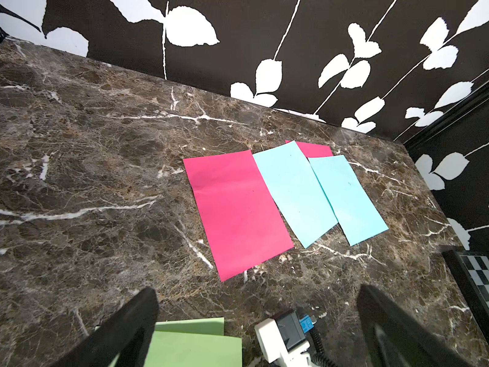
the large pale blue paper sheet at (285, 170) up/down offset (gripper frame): 0.11 m down
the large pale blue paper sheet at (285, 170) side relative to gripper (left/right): right
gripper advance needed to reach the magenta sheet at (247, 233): 0.21 m
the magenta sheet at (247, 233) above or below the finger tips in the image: above
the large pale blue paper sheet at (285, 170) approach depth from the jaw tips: 0.37 m
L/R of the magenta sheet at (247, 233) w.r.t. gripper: left
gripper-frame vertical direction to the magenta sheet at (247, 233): down
